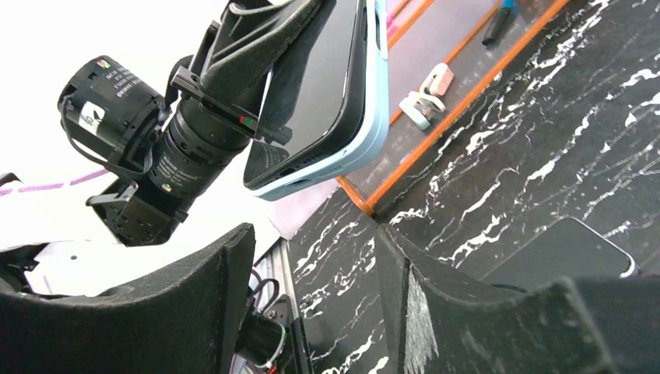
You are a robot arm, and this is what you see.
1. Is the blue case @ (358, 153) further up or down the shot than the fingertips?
up
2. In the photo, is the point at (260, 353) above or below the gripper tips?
below
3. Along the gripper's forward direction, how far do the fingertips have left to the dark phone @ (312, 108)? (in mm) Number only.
19
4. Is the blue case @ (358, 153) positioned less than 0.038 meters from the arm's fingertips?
no
